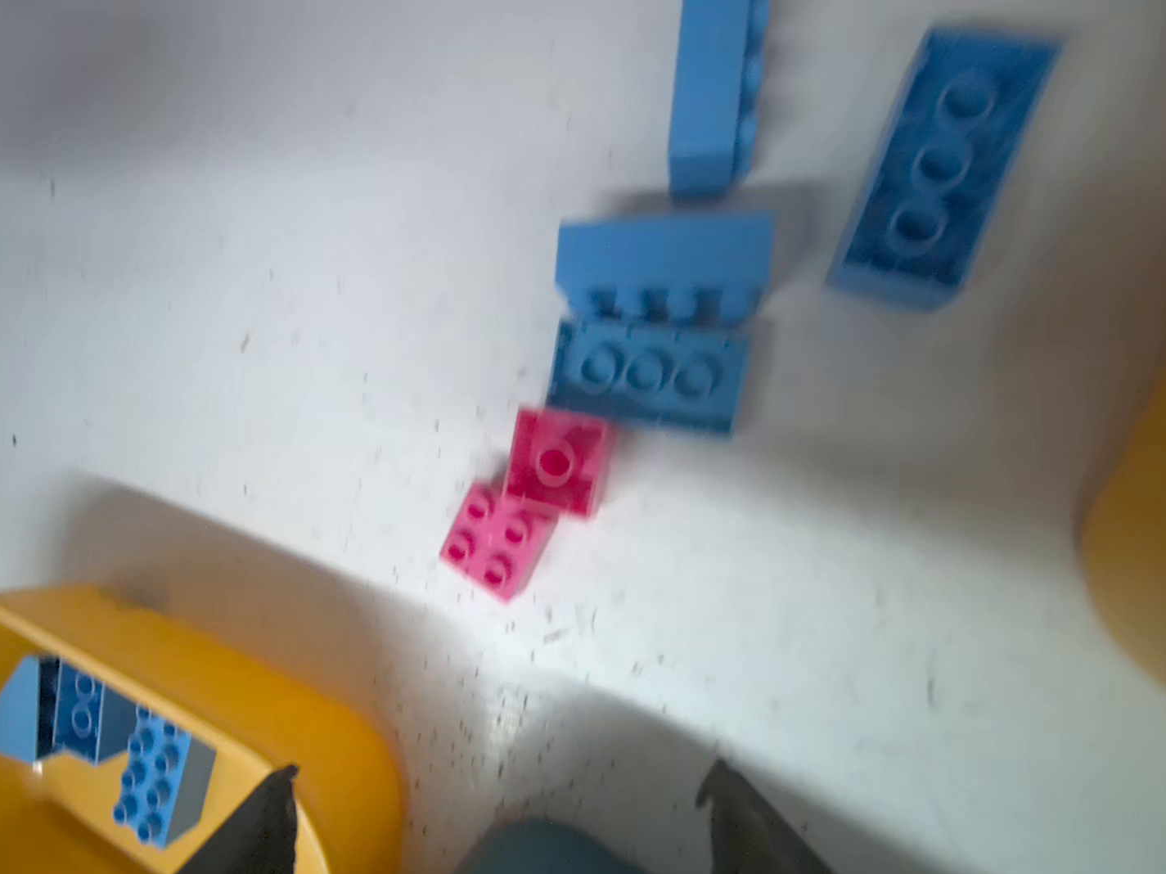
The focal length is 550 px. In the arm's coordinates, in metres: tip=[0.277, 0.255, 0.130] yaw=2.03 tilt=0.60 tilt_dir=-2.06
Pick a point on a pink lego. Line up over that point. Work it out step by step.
Pink lego: at (498, 533)
Going straight down, the gripper lands at: (616, 629)
Offset right in the picture ≈ -0.038 m
Offset up in the picture ≈ 0.033 m
Picture right, in the arm's axes = (cos(yaw), sin(yaw)) = (cos(2.03), sin(2.03)) = (-0.443, 0.896)
Picture up, in the arm's axes = (-sin(yaw), cos(yaw)) = (-0.896, -0.443)
Move = offset right × picture right + offset up × picture up = -0.038 × (-0.443, 0.896) + 0.033 × (-0.896, -0.443) = (-0.013, -0.049) m
New position = tip + move = (0.277, 0.255) + (-0.013, -0.049) = (0.264, 0.206) m
Distance to move = √((-0.013)² + (-0.049)²) = 0.051 m
Lined up to begin with (within 0.02 m)? 0.051 ≥ 0.02, so no
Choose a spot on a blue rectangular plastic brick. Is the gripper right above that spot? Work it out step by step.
Blue rectangular plastic brick: at (978, 73)
Going straight down, the gripper lands at: (616, 629)
Offset right in the picture ≈ 0.102 m
Offset up in the picture ≈ 0.155 m
Picture right, in the arm's axes = (cos(yaw), sin(yaw)) = (cos(2.03), sin(2.03)) = (-0.443, 0.896)
Picture up, in the arm's axes = (-sin(yaw), cos(yaw)) = (-0.896, -0.443)
Move = offset right × picture right + offset up × picture up = 0.102 × (-0.443, 0.896) + 0.155 × (-0.896, -0.443) = (-0.184, 0.023) m
New position = tip + move = (0.277, 0.255) + (-0.184, 0.023) = (0.093, 0.278) m
Distance to move = √((-0.184)² + 0.023²) = 0.185 m
Lined up (within 0.02 m)? 0.185 ≥ 0.02, so no
